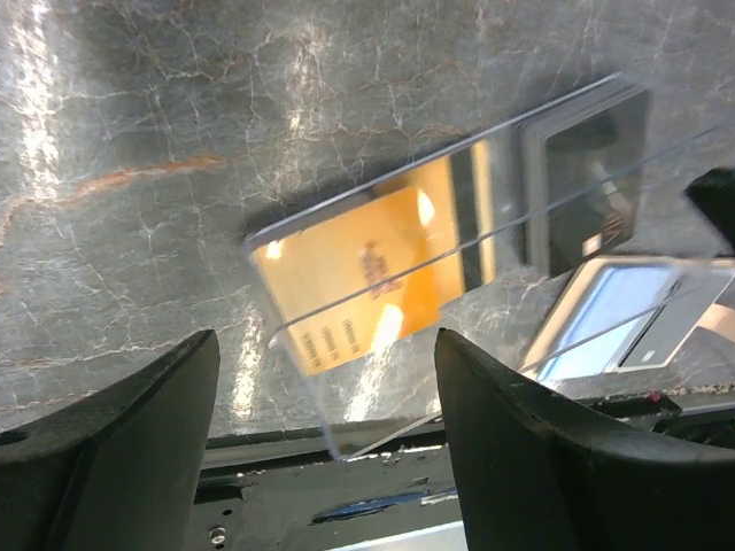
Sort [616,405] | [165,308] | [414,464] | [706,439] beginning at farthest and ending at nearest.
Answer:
[706,439] → [616,405] → [414,464] → [165,308]

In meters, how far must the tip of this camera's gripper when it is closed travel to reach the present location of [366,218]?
0.094

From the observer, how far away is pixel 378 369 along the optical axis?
298 mm

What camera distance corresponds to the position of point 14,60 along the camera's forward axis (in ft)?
0.478

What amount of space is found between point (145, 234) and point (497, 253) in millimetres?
180

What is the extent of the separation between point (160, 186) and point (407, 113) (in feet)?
0.341

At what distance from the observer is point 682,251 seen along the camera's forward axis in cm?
34.5

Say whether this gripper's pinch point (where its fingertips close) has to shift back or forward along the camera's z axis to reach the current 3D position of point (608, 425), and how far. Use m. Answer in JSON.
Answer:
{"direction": "back", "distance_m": 0.067}

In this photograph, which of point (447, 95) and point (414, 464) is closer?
point (447, 95)

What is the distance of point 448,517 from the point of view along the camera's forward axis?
44.6 cm

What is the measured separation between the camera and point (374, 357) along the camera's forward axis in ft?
0.952

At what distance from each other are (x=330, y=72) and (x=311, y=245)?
0.076 metres

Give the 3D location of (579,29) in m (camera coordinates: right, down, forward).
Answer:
(0.089, -0.104, 0.216)

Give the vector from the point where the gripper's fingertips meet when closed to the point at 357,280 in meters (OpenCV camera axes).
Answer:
(0.007, -0.016, 0.102)

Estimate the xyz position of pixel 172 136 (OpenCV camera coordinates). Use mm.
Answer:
(-71, -51, 177)

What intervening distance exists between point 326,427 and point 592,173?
0.208 m

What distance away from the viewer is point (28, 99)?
0.501 ft

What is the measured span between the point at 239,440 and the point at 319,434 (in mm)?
52

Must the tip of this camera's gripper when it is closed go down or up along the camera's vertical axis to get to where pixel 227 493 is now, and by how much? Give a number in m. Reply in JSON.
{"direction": "down", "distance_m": 0.118}

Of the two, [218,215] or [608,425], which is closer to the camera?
[608,425]

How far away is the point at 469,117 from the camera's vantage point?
0.221 metres

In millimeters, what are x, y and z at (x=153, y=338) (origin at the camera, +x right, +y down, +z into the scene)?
(-100, 29, 224)

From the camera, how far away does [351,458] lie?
1.123ft

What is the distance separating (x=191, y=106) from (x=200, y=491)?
0.773 ft

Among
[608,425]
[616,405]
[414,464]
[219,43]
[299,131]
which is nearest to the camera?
[608,425]

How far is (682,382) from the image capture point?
1.553ft
